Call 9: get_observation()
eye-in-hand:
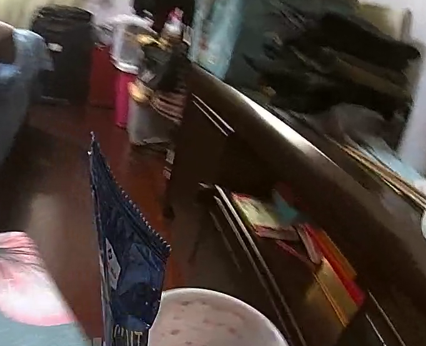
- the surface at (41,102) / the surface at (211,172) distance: 189 centimetres
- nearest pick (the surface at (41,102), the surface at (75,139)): the surface at (75,139)
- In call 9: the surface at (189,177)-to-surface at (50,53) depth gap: 109 centimetres
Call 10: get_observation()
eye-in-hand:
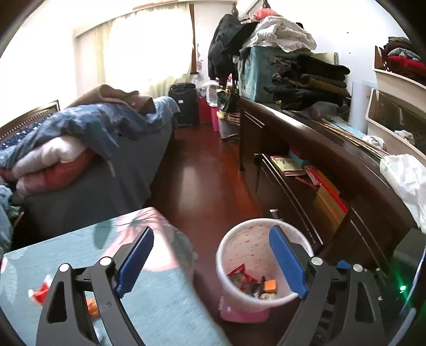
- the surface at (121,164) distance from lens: 60 centimetres
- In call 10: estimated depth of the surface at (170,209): 105 centimetres
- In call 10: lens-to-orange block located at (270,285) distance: 41 centimetres
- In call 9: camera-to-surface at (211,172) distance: 108 centimetres
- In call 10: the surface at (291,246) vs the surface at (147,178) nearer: the surface at (291,246)
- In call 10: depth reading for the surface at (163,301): 17 centimetres
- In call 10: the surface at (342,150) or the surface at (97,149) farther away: the surface at (97,149)
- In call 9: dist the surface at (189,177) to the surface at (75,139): 108 centimetres
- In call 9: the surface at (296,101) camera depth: 74 centimetres
